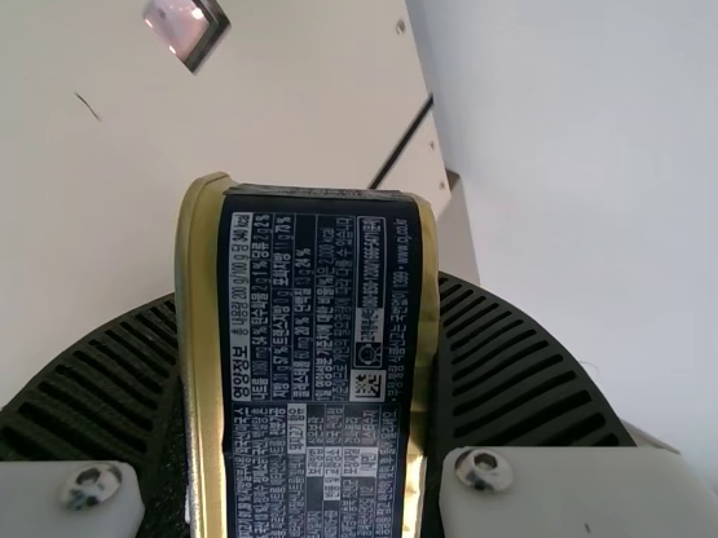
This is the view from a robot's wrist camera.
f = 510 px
Give me the depth of the spot at <603, 119>.
[A] 41.6cm
[B] 62.1cm
Answer:
B
Which of the spot at <195, 264> and the spot at <555, 58> is the camera farther from?
[A] the spot at <195, 264>
[B] the spot at <555, 58>
Answer:
B
Please tell me the depth of the spot at <58, 436> as seen from the camera.
[A] 7.9cm
[B] 16.9cm
[C] 3.7cm
Answer:
A
Is the separation between the spot at <390, 343> and the camera under 20cm?
[A] No
[B] Yes
Answer:
B
Looking at this photo, what's the depth of the spot at <188, 365>?
[A] 4.6cm
[B] 19.7cm
[C] 41.0cm
[D] 9.5cm
Answer:
D
Say how far the spot at <418, 123> is from the spot at <390, 343>.
[A] 138.7cm
[B] 275.2cm
[C] 69.9cm
Answer:
C
